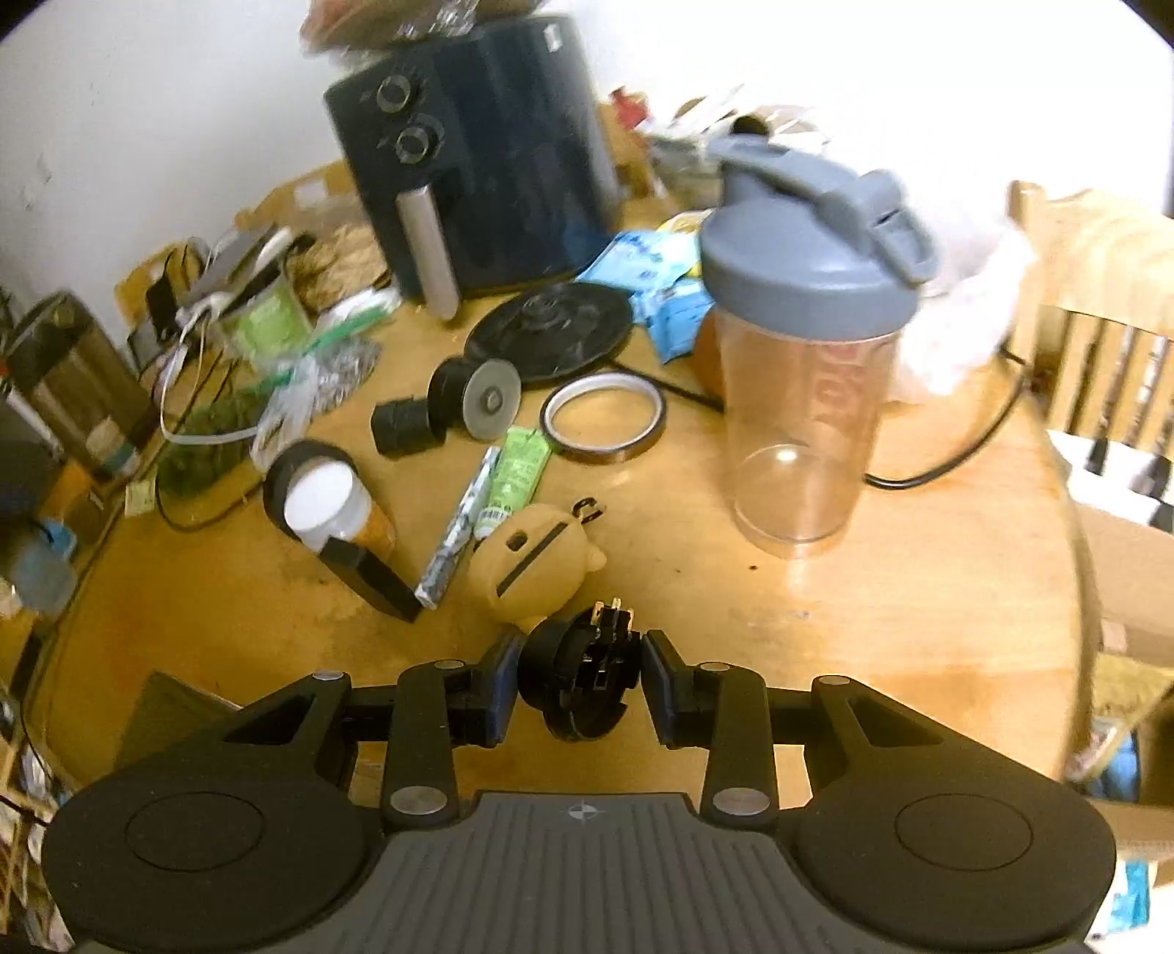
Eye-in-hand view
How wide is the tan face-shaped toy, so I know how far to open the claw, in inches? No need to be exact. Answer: 3
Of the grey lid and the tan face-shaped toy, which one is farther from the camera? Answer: tan face-shaped toy
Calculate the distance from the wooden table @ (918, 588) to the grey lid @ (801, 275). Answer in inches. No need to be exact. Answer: 7
